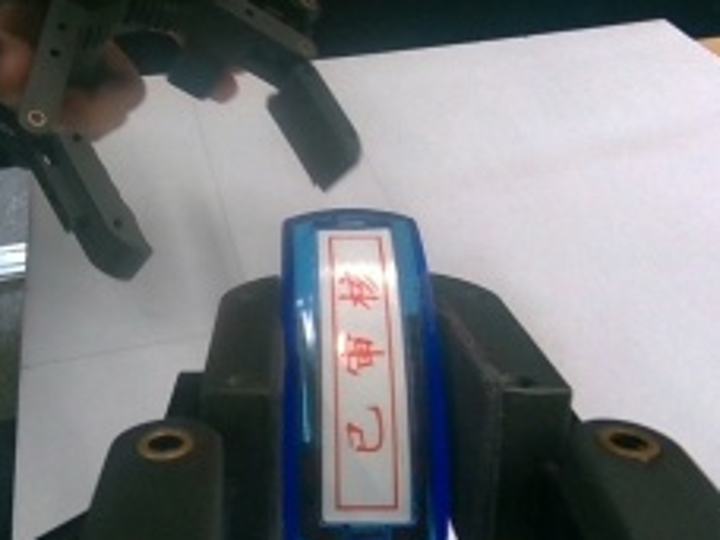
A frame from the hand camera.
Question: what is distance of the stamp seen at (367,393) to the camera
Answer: 8.4 cm

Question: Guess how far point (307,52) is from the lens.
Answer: 24.3 cm

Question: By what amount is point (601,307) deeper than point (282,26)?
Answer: 10.2 cm

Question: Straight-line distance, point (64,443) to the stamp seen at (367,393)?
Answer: 22.5 cm

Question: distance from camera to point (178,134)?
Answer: 43.2 cm

